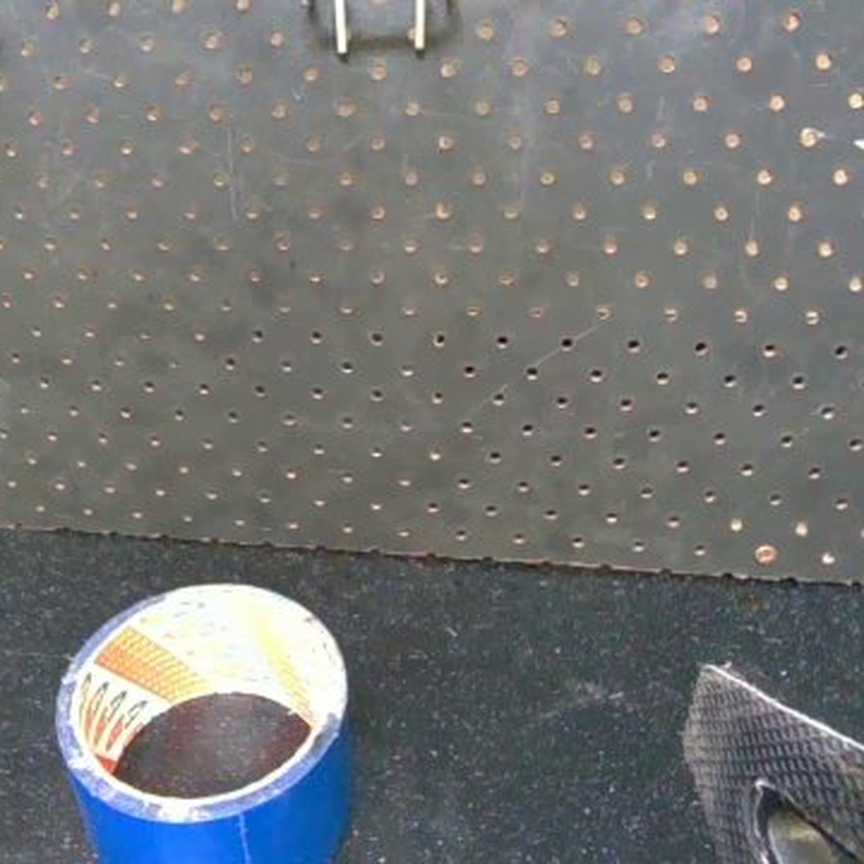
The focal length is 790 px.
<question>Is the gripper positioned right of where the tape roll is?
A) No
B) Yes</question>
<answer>B</answer>
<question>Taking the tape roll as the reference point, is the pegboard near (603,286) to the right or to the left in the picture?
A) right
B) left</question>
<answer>A</answer>
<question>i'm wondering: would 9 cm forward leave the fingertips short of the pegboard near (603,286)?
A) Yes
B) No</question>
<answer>A</answer>
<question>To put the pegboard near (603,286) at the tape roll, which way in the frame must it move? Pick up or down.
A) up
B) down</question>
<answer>B</answer>
